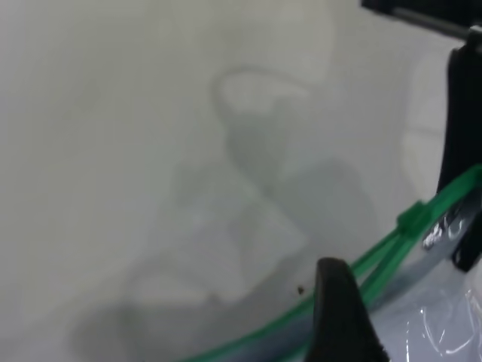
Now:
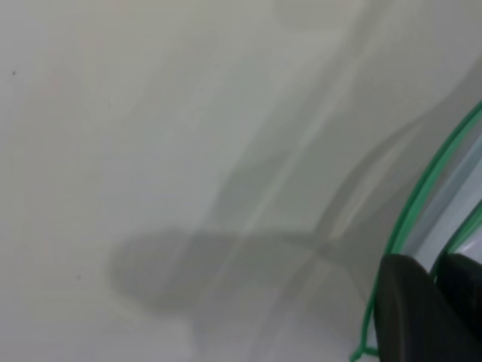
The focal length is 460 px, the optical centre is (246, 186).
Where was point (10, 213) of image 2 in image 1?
out of view
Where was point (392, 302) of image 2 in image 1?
on the gripper
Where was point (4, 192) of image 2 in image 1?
out of view
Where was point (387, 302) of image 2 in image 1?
on the gripper
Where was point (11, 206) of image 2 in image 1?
out of view
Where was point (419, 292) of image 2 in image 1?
on the gripper
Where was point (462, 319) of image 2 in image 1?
on the gripper
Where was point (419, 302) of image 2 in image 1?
on the gripper
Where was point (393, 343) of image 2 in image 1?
on the gripper
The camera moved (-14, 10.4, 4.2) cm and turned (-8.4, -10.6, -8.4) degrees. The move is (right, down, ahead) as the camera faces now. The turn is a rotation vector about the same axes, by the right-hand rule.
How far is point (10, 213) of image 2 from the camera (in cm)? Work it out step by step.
In image 1: out of view, so can't triangulate
Estimated depth ≈ 20.2 cm
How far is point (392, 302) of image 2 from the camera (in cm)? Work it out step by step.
In image 1: it moves with the camera, so can't triangulate
Estimated depth ≈ 10.1 cm
